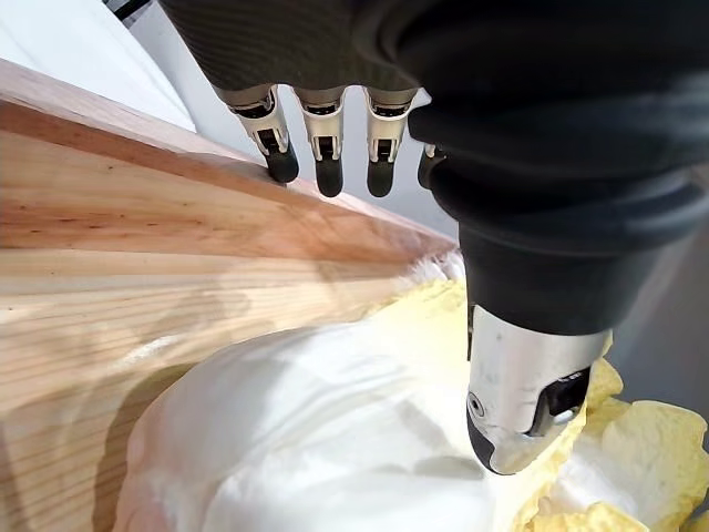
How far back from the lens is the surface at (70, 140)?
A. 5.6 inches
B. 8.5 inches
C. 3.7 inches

C

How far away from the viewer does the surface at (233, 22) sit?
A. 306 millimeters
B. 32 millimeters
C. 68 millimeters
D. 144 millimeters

C

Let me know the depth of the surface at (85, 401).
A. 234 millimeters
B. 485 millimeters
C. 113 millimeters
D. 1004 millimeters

C

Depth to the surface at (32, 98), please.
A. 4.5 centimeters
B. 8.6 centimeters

B

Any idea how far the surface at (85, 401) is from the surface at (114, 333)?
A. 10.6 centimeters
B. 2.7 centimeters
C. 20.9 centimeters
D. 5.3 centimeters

B

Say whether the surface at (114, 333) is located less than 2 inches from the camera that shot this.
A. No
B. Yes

A

